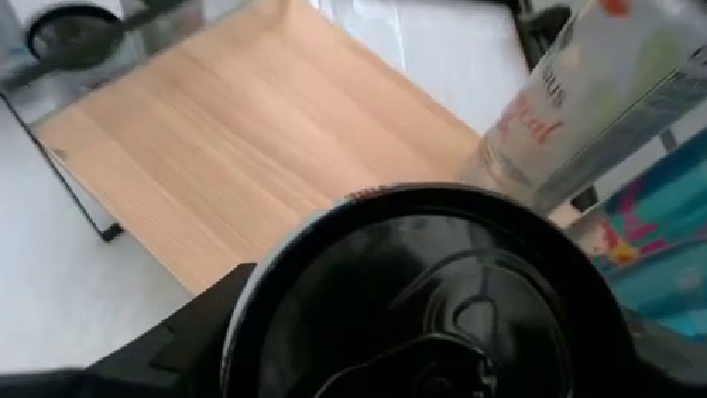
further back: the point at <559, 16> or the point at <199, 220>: the point at <559, 16>
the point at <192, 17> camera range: 29 centimetres
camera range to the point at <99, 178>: 24 centimetres
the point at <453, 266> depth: 8 centimetres
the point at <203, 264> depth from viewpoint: 23 centimetres
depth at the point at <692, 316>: 14 centimetres
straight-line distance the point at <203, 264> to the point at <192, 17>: 16 centimetres
